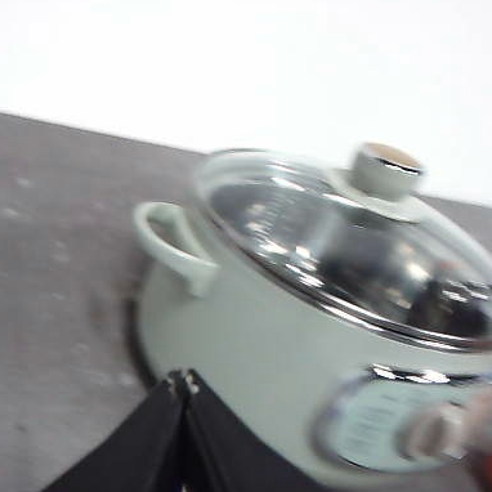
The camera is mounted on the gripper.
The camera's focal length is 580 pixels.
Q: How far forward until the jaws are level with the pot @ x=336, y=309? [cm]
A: 16.1 cm
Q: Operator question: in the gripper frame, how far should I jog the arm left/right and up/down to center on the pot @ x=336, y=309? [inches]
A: Right: 3.1 in; down: 2.1 in
